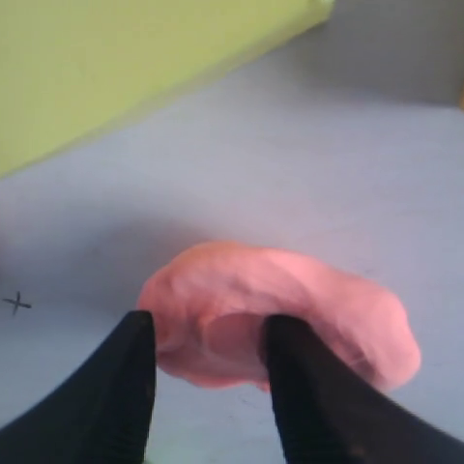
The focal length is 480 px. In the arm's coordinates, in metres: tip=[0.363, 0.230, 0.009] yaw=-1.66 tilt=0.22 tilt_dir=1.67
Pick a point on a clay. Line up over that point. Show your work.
Clay: at (287, 291)
Where the gripper would land: (214, 347)
Gap right in the image ≈ 0.017 m
Gap up in the image ≈ 0.018 m
Image right, in the arm's axes = (cos(yaw), sin(yaw)) = (cos(-1.66), sin(-1.66)) = (-0.089, -0.996)
Image up, in the arm's axes = (-sin(yaw), cos(yaw)) = (0.996, -0.089)
Move = gap right × image right + gap up × image up = 0.017 × (-0.089, -0.996) + 0.018 × (0.996, -0.089) = (0.016, -0.019) m
Goal = tip + move = (0.363, 0.230) + (0.016, -0.019) = (0.379, 0.211) m
Length of the move = √(0.016² + (-0.019)²) = 0.025 m
Lined up before the move (within 0.02 m)? 0.025 ≥ 0.02, so no
